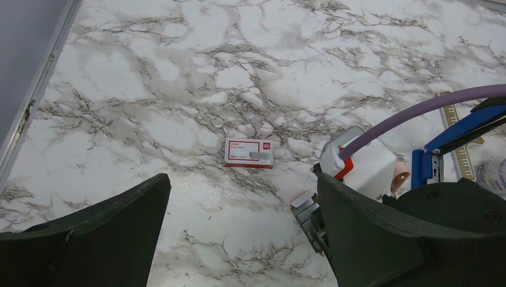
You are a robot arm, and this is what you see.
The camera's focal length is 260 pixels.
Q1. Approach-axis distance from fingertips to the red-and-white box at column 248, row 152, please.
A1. 0.143 m ahead.

